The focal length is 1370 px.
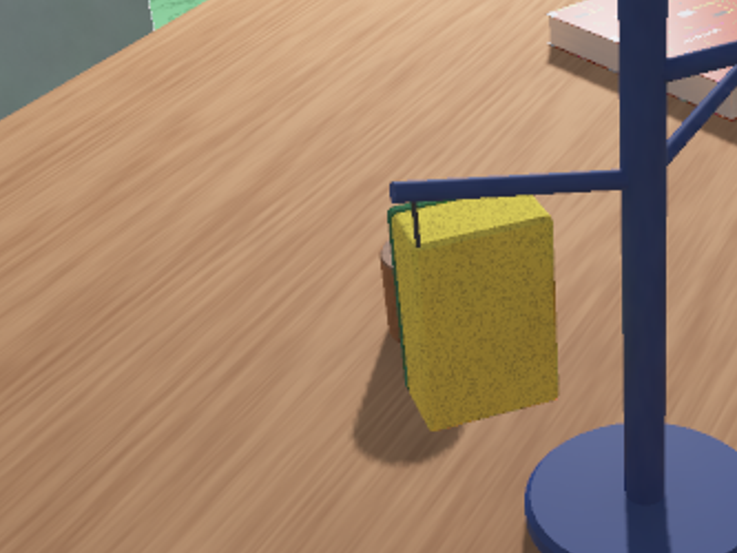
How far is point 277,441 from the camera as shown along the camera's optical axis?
0.728 meters

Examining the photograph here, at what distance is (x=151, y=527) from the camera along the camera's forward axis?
679mm

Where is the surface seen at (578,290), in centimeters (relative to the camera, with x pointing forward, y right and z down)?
(82.2, 12.7, 0.9)

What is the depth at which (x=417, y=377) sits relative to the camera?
58.5 cm

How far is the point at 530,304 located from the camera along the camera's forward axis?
0.566m

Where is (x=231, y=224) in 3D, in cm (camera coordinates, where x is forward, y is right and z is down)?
(94.3, -9.3, -3.6)

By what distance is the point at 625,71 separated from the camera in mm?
525

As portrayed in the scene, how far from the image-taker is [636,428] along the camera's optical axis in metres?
0.609

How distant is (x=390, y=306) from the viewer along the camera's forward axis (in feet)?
2.576

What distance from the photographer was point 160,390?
2.561 ft

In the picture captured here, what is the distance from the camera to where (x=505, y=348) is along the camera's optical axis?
574 millimetres
